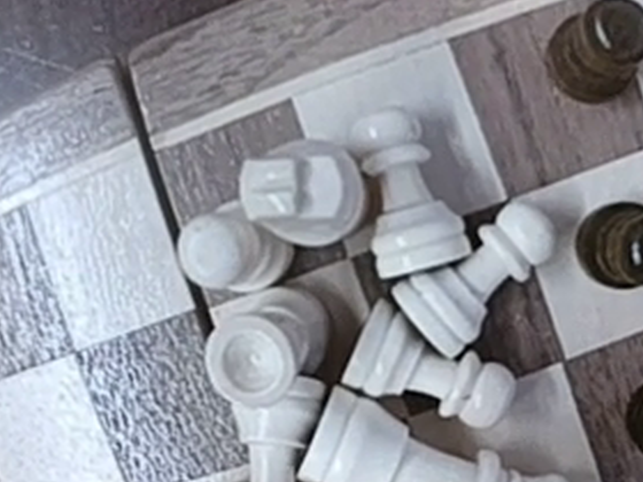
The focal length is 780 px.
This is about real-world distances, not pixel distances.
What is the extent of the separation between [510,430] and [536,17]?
75 millimetres

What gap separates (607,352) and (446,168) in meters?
0.044

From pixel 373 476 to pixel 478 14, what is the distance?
8.2cm

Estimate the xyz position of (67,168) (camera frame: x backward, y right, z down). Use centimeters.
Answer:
(-14.6, -4.9, -1.4)

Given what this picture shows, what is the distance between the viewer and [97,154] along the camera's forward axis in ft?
0.476

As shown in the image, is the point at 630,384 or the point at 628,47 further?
the point at 630,384

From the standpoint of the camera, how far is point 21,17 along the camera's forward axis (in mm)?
175

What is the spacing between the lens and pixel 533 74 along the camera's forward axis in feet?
0.434

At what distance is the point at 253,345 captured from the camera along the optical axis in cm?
11.2

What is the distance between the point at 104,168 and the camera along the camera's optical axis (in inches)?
5.71

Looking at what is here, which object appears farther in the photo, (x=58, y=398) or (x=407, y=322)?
(x=58, y=398)

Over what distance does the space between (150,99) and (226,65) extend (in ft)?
0.052

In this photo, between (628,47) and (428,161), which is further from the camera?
(428,161)

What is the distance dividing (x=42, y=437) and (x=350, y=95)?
0.092m

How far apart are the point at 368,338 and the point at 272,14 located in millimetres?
61

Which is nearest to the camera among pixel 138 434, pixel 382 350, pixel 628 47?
pixel 628 47

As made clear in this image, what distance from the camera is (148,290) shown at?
0.144 metres

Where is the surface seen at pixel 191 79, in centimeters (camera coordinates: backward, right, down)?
(-14.2, -2.4, -3.0)

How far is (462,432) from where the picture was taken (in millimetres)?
136

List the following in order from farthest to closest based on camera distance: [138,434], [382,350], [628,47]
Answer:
[138,434], [382,350], [628,47]

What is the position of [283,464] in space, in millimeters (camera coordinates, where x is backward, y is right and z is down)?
(-124, -7, 36)

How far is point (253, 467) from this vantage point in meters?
0.125

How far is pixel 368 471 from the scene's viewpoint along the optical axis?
0.123 m
